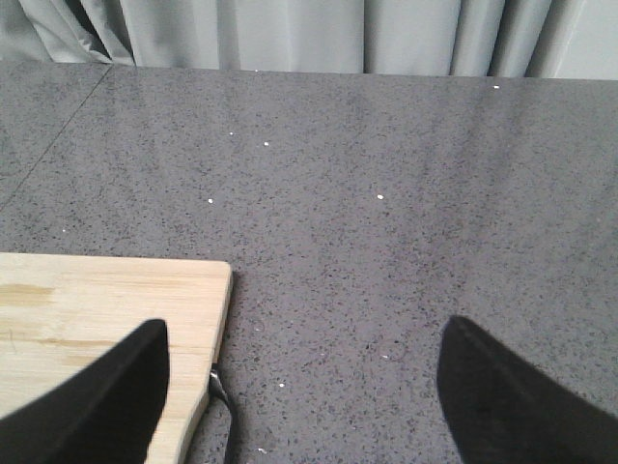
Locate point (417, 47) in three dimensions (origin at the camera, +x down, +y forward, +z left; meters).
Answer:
(-0.217, 0.595, -0.132)

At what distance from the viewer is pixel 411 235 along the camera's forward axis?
1.304 feet

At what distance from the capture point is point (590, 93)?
1.901ft

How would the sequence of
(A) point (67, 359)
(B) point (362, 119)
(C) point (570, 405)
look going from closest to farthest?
1. (C) point (570, 405)
2. (A) point (67, 359)
3. (B) point (362, 119)

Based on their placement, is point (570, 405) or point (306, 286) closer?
point (570, 405)

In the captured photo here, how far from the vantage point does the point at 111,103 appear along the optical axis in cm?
54.7

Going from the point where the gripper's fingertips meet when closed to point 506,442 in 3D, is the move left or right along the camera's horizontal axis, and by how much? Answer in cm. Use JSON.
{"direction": "right", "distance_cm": 3.4}

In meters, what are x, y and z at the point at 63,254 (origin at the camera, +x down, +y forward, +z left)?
(0.026, 0.375, 0.196)

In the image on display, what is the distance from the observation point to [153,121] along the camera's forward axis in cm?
52.2

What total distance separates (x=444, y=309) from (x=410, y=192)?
0.132m

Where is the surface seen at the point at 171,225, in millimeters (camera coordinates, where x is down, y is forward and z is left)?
(3, 401, 120)

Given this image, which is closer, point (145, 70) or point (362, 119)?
point (362, 119)

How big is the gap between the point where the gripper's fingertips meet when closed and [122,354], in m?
0.045

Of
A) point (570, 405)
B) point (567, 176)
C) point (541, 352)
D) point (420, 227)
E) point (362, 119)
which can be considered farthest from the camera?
point (362, 119)

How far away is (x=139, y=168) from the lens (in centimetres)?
45.9

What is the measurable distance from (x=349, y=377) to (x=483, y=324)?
0.105m

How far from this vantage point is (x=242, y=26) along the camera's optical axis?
23.95 inches

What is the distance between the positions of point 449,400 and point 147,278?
27.0 centimetres

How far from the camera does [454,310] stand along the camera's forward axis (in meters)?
0.342

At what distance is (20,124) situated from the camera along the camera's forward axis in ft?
1.682

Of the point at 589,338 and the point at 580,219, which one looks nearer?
the point at 589,338

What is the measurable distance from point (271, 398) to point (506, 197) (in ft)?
0.920

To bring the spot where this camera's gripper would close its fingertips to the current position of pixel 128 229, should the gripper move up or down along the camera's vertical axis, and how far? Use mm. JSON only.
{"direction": "up", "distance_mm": 25}

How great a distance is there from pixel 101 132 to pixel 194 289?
26.4cm

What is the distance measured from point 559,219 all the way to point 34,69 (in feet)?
2.062

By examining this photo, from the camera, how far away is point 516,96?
57.3cm

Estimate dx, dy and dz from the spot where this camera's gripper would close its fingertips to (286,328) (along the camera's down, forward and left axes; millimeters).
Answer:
(42, 211, 19)
